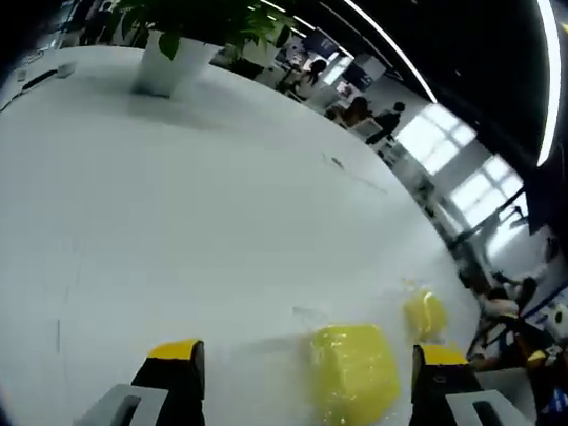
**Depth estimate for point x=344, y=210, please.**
15.9 inches.

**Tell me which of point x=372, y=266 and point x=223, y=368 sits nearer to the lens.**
Point x=223, y=368.

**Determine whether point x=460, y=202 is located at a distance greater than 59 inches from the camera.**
Yes.

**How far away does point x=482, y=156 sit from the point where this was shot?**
122.6 inches.

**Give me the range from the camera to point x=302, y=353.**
6.4 inches.

